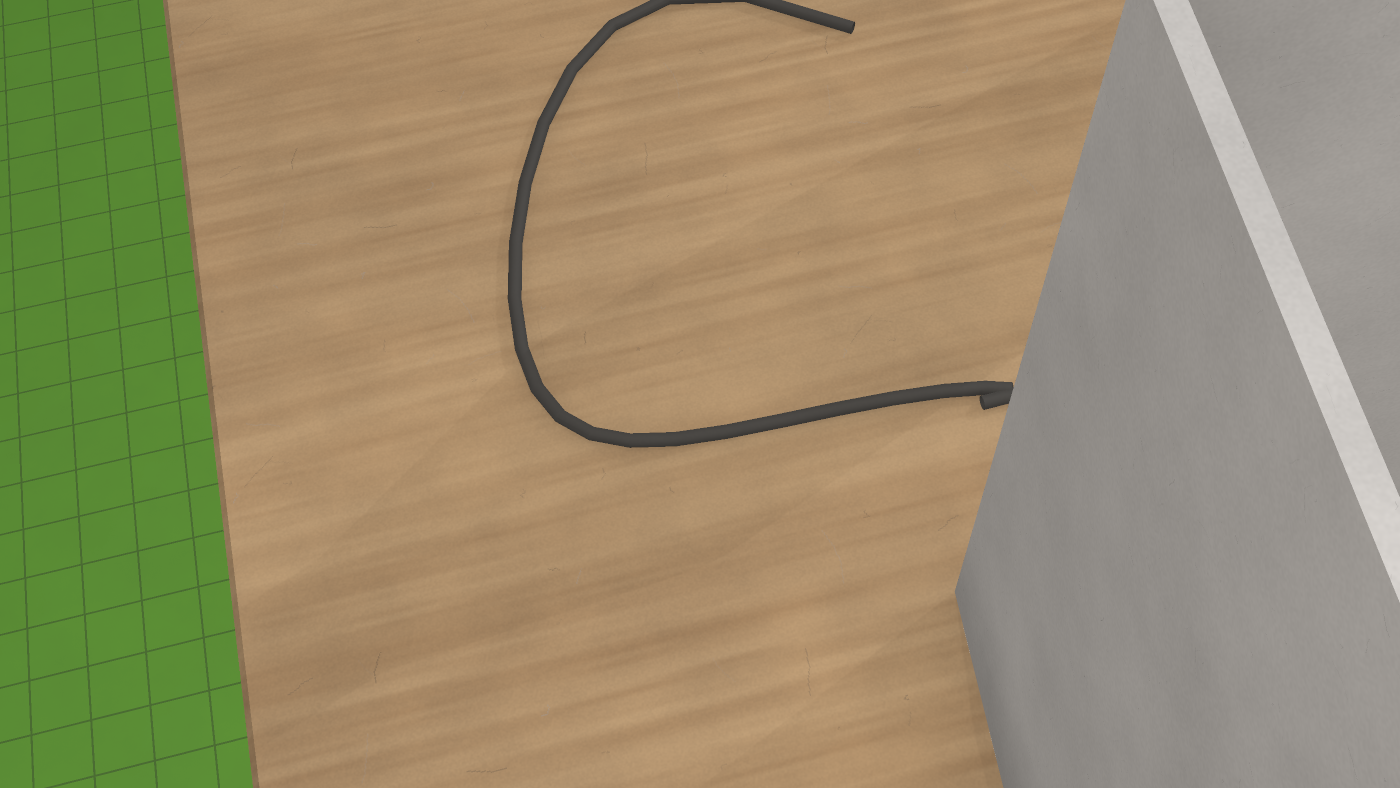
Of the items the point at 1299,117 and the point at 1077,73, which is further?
the point at 1077,73

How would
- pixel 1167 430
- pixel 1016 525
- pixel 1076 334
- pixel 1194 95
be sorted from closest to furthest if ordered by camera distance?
pixel 1194 95
pixel 1167 430
pixel 1076 334
pixel 1016 525

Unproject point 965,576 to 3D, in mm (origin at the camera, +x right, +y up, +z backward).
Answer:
(67, -46, -391)

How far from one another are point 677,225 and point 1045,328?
0.199 meters

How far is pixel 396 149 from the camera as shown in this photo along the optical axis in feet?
1.605

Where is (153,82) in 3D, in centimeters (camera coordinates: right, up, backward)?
(-50.1, 28.5, -141.6)

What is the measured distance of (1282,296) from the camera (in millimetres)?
188

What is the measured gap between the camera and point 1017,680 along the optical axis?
0.350 meters

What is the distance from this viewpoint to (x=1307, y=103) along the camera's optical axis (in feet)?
0.801

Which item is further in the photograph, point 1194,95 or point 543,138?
point 543,138

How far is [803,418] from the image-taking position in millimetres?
431

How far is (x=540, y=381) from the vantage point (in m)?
0.439

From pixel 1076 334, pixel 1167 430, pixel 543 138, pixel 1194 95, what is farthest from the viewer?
pixel 543 138

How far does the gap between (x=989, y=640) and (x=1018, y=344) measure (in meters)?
0.106

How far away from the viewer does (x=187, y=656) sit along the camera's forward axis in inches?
44.36

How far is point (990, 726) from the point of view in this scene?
0.385m

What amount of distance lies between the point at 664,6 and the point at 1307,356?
365mm

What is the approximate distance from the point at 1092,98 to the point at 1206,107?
300mm

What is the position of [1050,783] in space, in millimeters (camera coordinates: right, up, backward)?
(75, -84, -332)

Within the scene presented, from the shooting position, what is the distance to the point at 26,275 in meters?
1.307

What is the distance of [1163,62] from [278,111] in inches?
13.81

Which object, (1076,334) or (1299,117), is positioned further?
(1076,334)

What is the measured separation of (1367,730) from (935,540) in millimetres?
236
